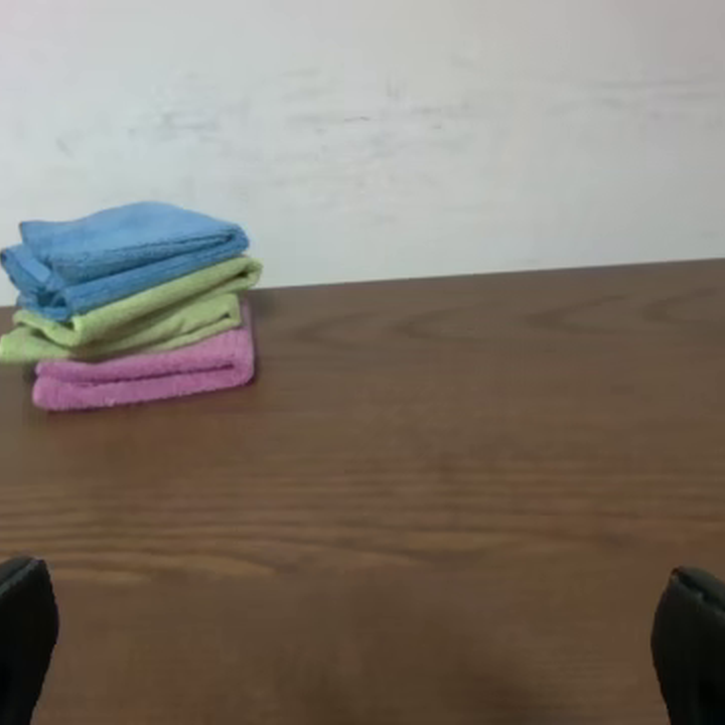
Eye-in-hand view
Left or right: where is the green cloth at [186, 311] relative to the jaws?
left
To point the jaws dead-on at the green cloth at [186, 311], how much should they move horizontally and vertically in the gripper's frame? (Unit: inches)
4.8 inches to the left; 4.2 inches down
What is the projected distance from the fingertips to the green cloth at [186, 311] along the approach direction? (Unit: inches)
15.0 inches
